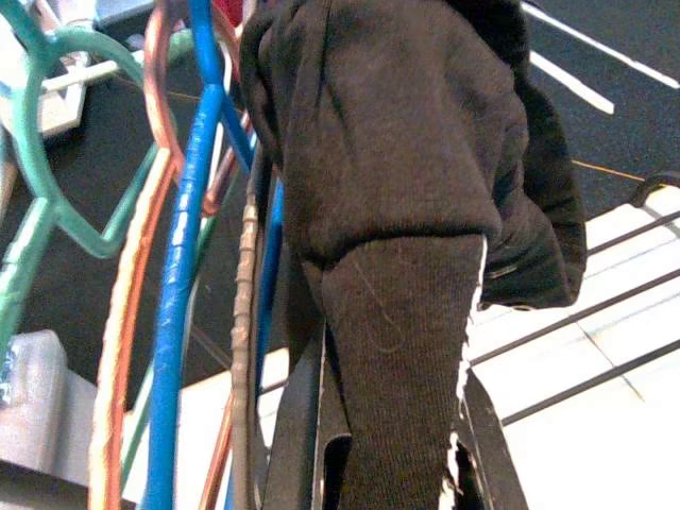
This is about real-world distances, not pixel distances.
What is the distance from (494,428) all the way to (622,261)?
1.002m

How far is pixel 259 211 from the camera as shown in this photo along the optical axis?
0.115 meters

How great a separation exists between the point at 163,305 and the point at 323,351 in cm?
5.5

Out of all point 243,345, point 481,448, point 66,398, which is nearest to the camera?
point 481,448

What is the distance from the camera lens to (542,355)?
81.1 cm

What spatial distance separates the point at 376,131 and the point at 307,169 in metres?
0.017

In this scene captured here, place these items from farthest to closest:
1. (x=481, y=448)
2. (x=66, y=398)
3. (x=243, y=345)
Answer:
1. (x=66, y=398)
2. (x=243, y=345)
3. (x=481, y=448)

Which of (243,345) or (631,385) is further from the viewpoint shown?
(631,385)

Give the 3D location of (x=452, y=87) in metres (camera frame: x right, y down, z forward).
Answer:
(0.024, -0.037, 0.096)

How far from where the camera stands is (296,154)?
0.302ft

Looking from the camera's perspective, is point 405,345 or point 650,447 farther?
point 650,447

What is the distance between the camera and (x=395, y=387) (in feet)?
0.215

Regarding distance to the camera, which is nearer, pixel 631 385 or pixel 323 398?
pixel 323 398

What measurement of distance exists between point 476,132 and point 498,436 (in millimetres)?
65

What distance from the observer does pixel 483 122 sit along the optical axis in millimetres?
101

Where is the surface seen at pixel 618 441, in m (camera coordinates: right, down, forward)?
(0.451, 0.309, 0.705)

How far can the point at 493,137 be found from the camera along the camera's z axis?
0.335ft

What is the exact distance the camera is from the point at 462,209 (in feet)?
0.237

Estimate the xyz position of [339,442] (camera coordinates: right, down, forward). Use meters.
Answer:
(-0.001, 0.029, 0.066)

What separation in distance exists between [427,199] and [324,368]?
0.034m

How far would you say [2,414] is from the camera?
598mm

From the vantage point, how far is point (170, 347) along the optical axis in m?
0.097

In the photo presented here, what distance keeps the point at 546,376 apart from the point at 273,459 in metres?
0.837
